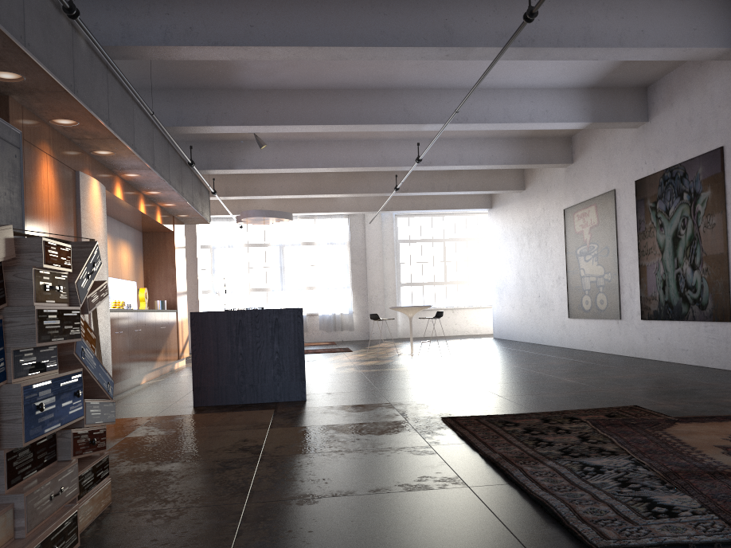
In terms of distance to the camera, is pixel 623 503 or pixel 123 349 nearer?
pixel 623 503

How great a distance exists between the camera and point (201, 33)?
6.82 metres

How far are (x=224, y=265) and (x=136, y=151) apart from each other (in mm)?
13150

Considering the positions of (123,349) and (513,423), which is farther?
(123,349)

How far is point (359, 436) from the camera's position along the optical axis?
5.04 metres

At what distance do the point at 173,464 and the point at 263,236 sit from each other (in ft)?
55.7

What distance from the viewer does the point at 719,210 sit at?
8483 millimetres

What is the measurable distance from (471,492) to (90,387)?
1951 mm

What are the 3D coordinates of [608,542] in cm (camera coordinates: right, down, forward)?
(89, 98, 251)

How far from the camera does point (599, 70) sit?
9400mm

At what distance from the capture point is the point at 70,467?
9.70ft

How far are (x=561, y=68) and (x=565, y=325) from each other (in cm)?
591

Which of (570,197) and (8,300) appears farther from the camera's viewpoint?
(570,197)

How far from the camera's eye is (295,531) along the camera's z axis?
2916 mm

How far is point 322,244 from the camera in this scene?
21130 millimetres

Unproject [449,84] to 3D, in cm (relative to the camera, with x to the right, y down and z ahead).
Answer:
(116, -261, 981)

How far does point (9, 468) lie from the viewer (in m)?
2.53

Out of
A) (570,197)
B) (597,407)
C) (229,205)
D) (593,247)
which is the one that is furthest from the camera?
(229,205)

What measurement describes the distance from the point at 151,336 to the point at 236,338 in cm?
371

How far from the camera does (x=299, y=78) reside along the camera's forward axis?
30.7 ft

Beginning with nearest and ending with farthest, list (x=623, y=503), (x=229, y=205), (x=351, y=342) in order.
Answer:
(x=623, y=503)
(x=229, y=205)
(x=351, y=342)

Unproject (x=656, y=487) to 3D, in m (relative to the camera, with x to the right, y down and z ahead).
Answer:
(1.36, 1.00, 3.22)

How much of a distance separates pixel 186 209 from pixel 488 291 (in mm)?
12021
